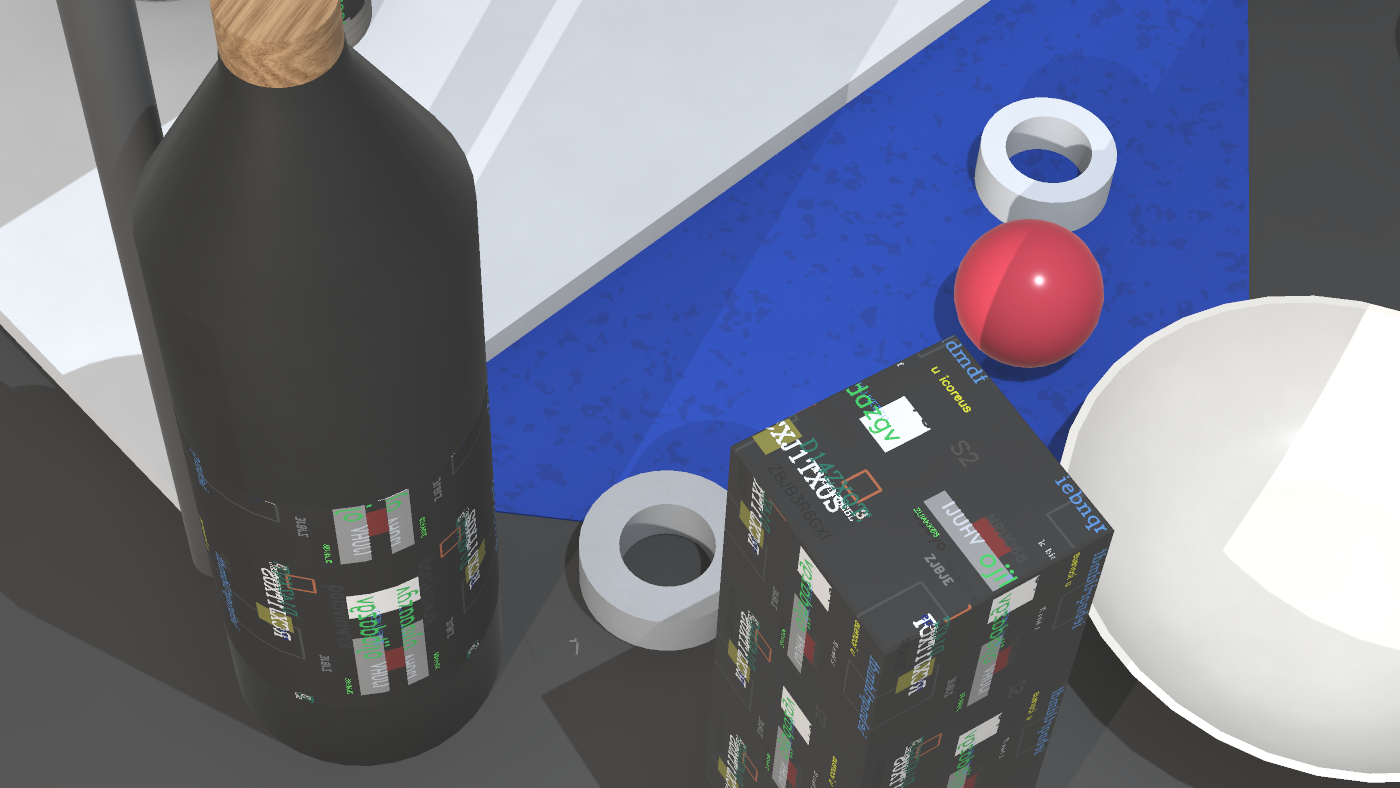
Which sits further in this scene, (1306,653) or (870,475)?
(1306,653)

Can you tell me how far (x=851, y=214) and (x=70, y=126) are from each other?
0.952 feet

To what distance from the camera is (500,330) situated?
92.8cm

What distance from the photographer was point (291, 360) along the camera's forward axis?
66.0cm

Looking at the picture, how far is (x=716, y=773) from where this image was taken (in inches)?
31.96

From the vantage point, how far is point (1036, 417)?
3.049 feet

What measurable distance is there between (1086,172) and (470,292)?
0.35m

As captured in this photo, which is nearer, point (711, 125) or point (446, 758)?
point (446, 758)

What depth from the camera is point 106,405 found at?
90.5 centimetres

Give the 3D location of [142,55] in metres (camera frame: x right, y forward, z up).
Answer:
(-0.143, 0.679, 0.087)

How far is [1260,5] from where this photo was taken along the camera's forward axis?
1.05 metres

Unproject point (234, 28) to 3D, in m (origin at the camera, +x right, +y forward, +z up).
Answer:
(-0.107, 0.607, 0.084)

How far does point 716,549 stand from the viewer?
872mm

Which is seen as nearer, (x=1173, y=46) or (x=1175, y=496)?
(x=1175, y=496)

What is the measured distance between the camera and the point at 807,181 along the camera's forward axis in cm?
98.6

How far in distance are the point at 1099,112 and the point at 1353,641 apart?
24.1cm

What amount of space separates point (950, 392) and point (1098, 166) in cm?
31.3
